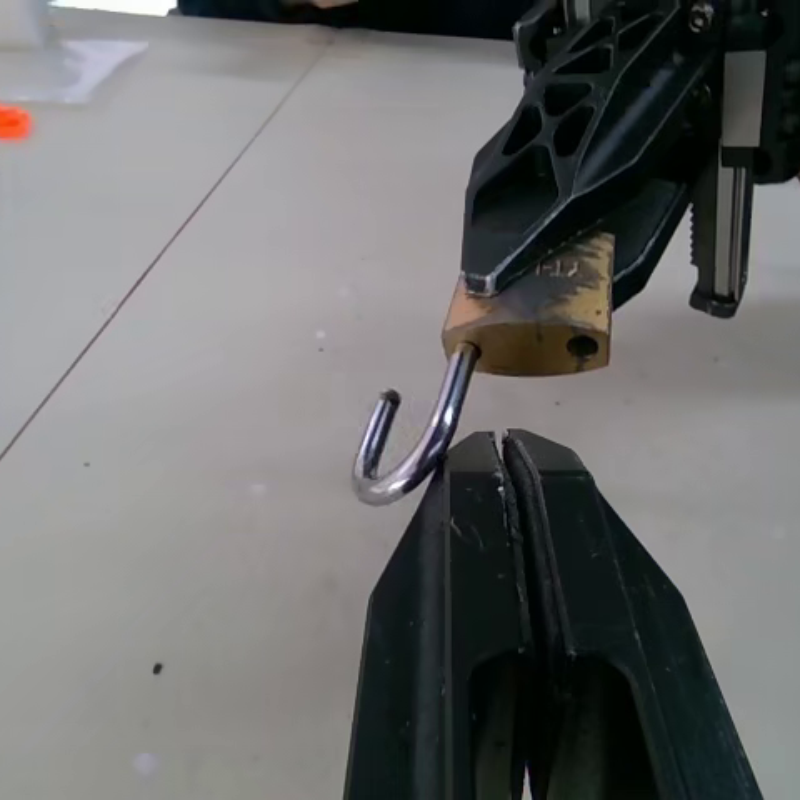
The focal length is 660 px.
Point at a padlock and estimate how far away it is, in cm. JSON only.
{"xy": [535, 312], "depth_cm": 9.7}
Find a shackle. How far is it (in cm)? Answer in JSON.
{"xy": [442, 420], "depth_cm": 9.2}
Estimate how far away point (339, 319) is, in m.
0.312
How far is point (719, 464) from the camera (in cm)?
25.5
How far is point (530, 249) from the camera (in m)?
0.100
